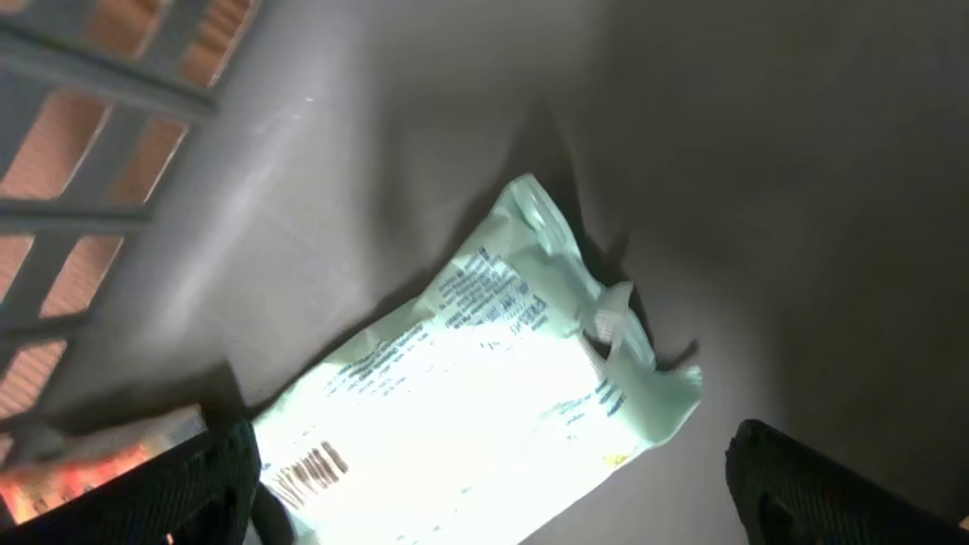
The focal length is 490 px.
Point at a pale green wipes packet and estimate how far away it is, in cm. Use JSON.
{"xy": [465, 418], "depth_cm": 14.2}
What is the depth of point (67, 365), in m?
0.150
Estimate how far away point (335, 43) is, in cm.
14.2
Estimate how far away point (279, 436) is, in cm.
14.6
